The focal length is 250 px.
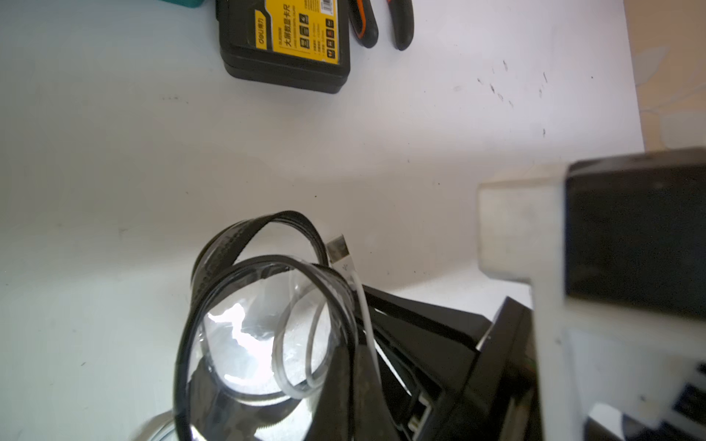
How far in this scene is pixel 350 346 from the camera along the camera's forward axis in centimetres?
9.5

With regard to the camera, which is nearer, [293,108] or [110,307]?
[110,307]

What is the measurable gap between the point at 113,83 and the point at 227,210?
0.095 meters

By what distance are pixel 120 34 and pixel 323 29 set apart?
0.416ft

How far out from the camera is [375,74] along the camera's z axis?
0.710ft

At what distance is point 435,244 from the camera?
0.231 meters

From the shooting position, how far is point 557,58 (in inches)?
12.48

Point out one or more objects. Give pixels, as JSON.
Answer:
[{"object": "clear oval pouch", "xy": [245, 344]}]

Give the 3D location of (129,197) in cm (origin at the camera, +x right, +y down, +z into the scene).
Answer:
(-13.6, -1.3, 15.0)

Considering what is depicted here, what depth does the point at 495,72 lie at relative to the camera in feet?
0.896

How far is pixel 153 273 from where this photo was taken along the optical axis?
0.153 m

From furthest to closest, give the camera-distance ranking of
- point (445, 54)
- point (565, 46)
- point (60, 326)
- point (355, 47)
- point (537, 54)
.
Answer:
1. point (565, 46)
2. point (537, 54)
3. point (445, 54)
4. point (355, 47)
5. point (60, 326)

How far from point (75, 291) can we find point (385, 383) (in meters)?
0.181

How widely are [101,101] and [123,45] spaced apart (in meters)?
0.036

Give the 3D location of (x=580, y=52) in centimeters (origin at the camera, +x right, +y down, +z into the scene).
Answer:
(31.1, -21.5, 33.6)

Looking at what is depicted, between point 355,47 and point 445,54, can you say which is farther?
point 445,54

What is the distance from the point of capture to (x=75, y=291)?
0.140 metres

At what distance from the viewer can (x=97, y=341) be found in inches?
5.59
